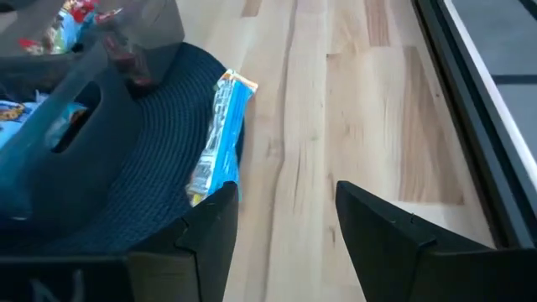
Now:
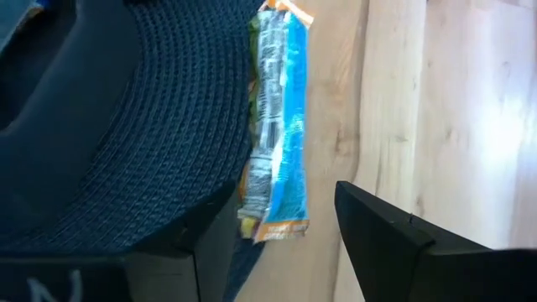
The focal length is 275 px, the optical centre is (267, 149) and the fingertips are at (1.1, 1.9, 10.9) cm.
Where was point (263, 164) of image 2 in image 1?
[206, 158]
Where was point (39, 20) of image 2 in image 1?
[83, 117]
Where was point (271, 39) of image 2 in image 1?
[221, 94]
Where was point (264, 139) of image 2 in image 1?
[208, 145]
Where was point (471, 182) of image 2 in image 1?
[367, 157]
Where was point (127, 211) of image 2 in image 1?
[129, 213]
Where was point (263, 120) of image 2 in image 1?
[210, 136]
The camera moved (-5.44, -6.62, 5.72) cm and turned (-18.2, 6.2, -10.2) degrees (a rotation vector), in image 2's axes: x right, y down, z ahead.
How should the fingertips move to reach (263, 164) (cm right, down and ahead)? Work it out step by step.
Same point in image 1: (206, 158)
Lens distortion: small
Corrected for the turn = (206, 158) rotated by (18.2, -6.2, 10.2) degrees = (177, 53)
Parallax in y = 53 − 164 = -111 px
Pixels from centre = 53 − 149 = -96 px
Depth = (focal length × move down − pixels from centre × move ahead) / parallax = (275 × (-6.62) − (-96) × 5.72) / (-111) = (-1820.5 − (-549.12)) / (-111) = -1271.38 / (-111) = 11.5 cm
Right of the camera = (x − centre x) × depth / focal length = (263 − 267) × 11.5 / 275 = -0.2 cm
Down from the camera = (y − centre y) × depth / focal length = (164 − 149) × 11.5 / 275 = 0.6 cm
From the fingertips = (right, down, depth) − fingertips = (-0.2, 0.6, 11.5) − (1.1, 1.9, 10.9) = (-1.3, -1.3, 0.6) cm
Between the fingers? maybe
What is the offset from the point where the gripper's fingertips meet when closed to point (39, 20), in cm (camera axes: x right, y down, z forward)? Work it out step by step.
Same point in image 1: (83, 117)
Lens distortion: small
Corrected for the turn = (83, 117) rotated by (18.2, -6.2, 10.2) degrees = (29, -30)
Parallax in y = -30 − 20 = -50 px
Pixels from centre = -30 − 149 = -179 px
Depth = (focal length × move down − pixels from centre × move ahead) / parallax = (275 × (-6.62) − (-179) × 5.72) / (-50) = (-1820.5 − (-1023.88)) / (-50) = -796.62 / (-50) = 15.9 cm
Right of the camera ≈ -13.3 cm
Down from the camera ≈ -7.6 cm
From the fingertips = (right, down, depth) − fingertips = (-13.3, -7.6, 15.9) − (1.1, 1.9, 10.9) = (-14.4, -9.5, 5.0) cm
Between the fingers? no
